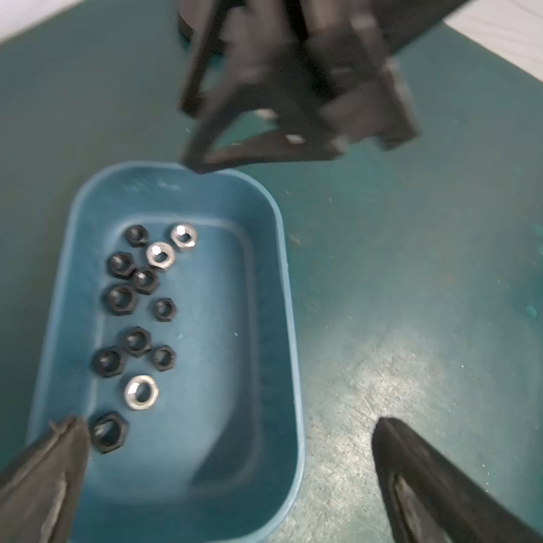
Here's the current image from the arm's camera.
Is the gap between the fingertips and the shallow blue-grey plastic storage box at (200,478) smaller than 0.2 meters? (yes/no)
Yes.
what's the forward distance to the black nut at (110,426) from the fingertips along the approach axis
Still 0.089 meters.
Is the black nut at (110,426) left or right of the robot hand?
Going by the photo, left.
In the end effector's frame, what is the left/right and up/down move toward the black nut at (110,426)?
It's 0.090 meters to the left and 0.117 meters down.
